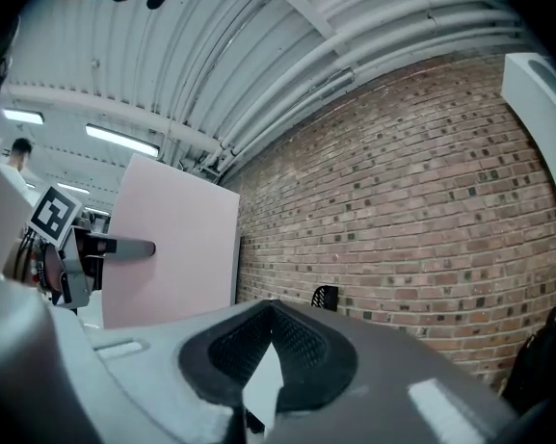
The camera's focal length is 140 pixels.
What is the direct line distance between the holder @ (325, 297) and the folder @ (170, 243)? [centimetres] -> 77.5
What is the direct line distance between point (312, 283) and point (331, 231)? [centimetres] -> 34.6
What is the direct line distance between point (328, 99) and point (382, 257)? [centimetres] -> 141.5
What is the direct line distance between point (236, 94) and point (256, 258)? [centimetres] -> 180.7
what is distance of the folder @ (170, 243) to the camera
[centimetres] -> 22.4
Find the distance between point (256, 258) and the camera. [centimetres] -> 130.1
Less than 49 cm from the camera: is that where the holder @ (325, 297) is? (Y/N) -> N
